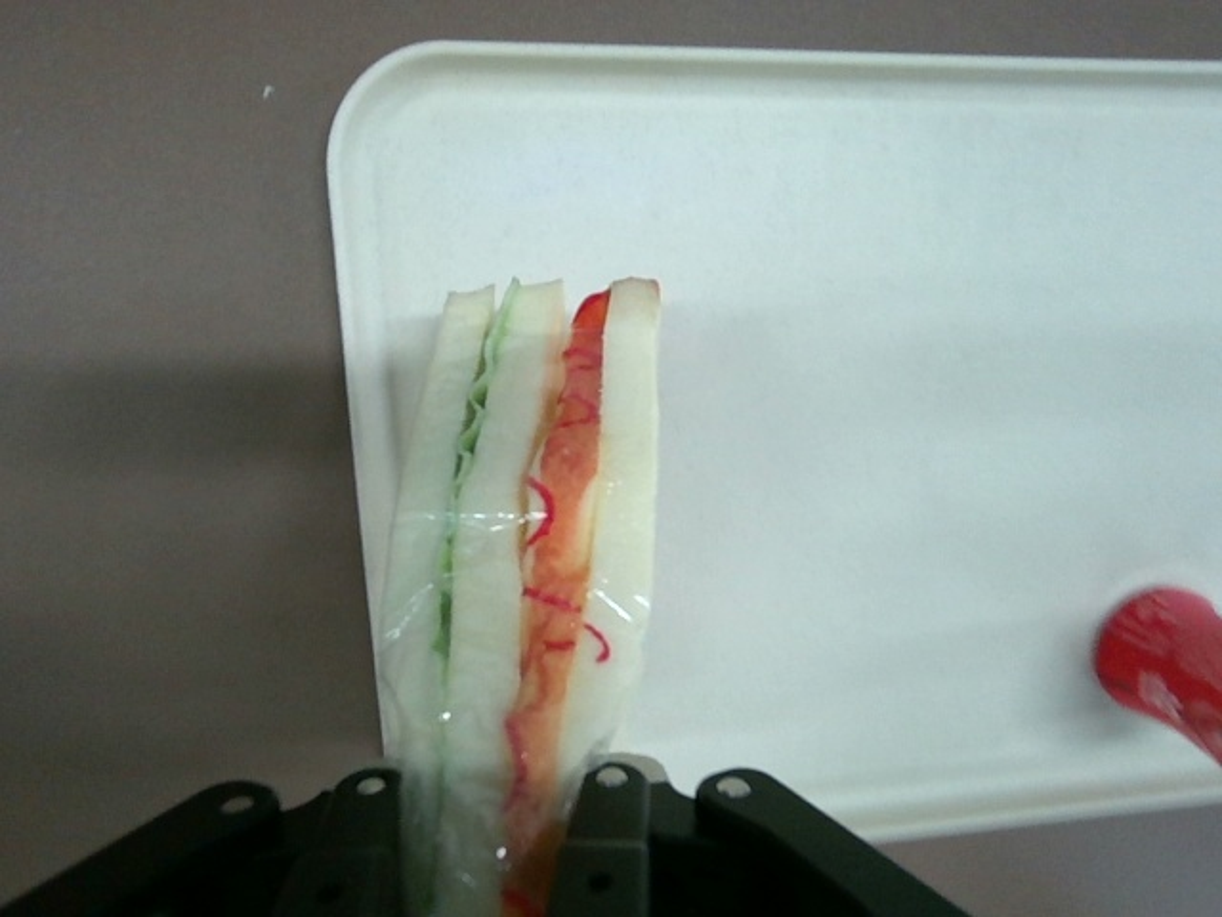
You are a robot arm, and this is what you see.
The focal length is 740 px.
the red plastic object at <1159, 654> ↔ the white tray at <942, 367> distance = 135 mm
